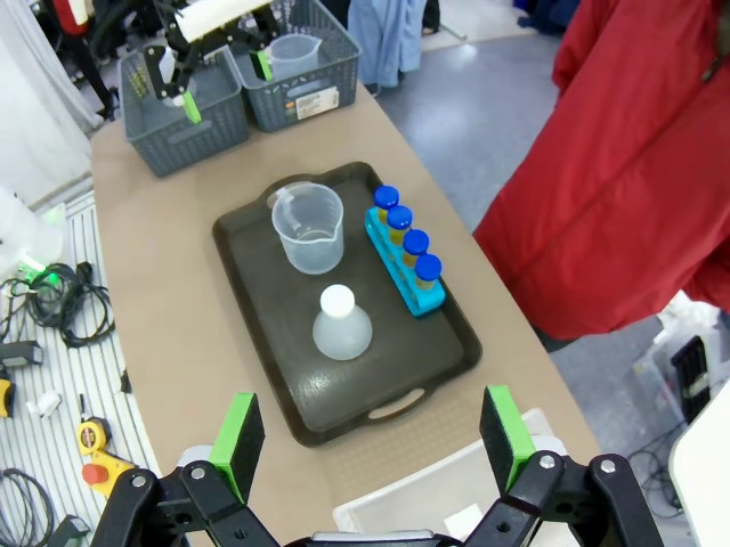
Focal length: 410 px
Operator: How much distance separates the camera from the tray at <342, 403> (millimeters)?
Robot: Estimated at 555 millimeters.
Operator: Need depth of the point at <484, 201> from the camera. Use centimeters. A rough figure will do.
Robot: I'd say 179 centimeters.
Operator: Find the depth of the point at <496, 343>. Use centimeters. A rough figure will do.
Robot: About 59 centimeters from the camera.
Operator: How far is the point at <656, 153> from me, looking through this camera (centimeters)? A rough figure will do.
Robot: The depth is 38 centimeters.
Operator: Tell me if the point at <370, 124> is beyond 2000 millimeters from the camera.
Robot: no
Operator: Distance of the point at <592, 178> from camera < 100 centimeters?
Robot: yes
